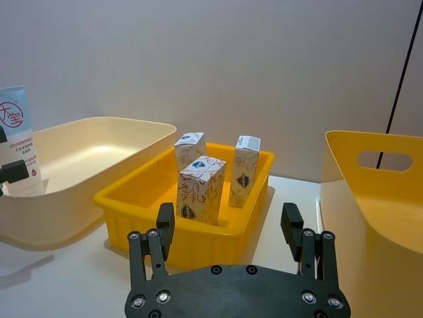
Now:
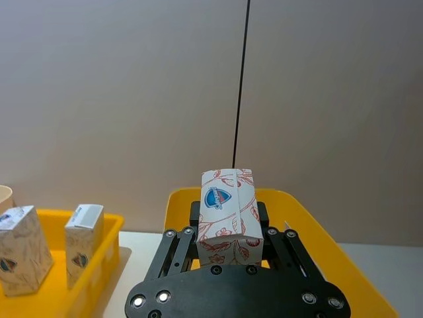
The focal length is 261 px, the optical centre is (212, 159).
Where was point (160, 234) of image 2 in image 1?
[298, 180]
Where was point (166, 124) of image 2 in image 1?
[322, 65]
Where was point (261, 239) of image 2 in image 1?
out of view
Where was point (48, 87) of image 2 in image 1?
[213, 34]
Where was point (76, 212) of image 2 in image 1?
[240, 140]
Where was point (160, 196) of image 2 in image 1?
[304, 142]
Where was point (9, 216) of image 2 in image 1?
[189, 136]
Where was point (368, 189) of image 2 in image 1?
out of view
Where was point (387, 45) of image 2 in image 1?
out of view
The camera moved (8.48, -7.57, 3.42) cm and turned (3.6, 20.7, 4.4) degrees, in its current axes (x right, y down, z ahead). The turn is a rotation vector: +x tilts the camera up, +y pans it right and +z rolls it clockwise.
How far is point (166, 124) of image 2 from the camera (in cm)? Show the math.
Match in image 1: (322, 65)
Lens distortion: small
Without the rotation = (322, 65) rotated by (-3.6, -20.7, -4.4) degrees = (215, 85)
Parallax in x = 215 - 166 = 49 px
Pixels from centre = 215 - 212 = 3 px
Depth = (focal length * move right - pixels from centre * move ahead) / parallax = (261 * 8.48 - 3 * 3.42) / 49 = (2213.28 - 10.26) / 49 = 2203.02 / 49 = 45.0 cm
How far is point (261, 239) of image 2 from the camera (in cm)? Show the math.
Match in image 1: out of view, so can't triangulate
Estimated depth ≈ 13.8 cm
